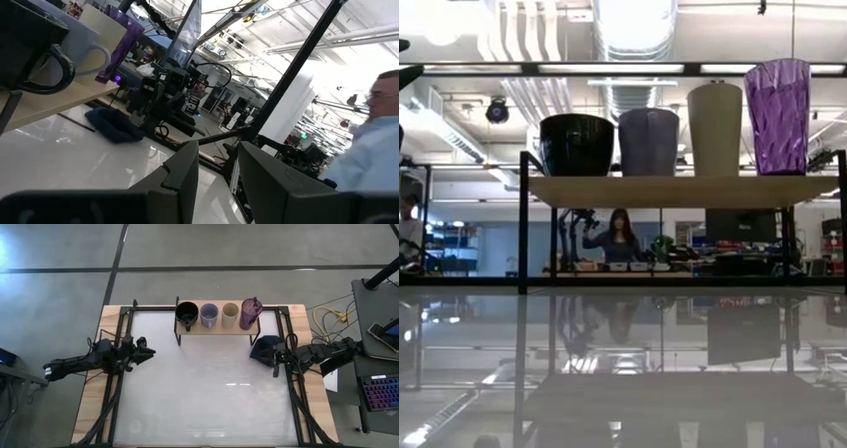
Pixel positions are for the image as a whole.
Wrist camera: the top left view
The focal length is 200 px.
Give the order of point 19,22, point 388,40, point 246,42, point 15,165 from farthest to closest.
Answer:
1. point 246,42
2. point 388,40
3. point 15,165
4. point 19,22

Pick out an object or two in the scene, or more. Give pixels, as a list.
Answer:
- person [374, 143]

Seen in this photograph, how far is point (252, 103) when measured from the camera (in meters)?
4.698

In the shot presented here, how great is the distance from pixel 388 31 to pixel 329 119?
2.363 m

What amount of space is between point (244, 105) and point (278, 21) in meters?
1.860

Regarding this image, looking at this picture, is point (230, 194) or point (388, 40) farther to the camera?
point (388, 40)

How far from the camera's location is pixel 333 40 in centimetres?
310.3

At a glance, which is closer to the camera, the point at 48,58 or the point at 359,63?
the point at 48,58

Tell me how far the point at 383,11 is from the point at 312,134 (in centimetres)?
266.9

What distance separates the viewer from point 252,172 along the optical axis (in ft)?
0.273

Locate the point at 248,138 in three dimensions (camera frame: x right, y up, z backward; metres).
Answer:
(0.180, -0.092, -0.772)

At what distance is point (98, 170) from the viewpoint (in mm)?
352

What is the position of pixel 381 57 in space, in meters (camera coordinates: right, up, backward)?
(2.691, 0.844, -2.985)

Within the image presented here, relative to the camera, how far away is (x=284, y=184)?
0.201 ft

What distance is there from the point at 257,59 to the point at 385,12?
2479mm

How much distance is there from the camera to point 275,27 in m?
3.921

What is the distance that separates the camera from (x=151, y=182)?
62mm

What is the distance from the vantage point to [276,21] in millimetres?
3717
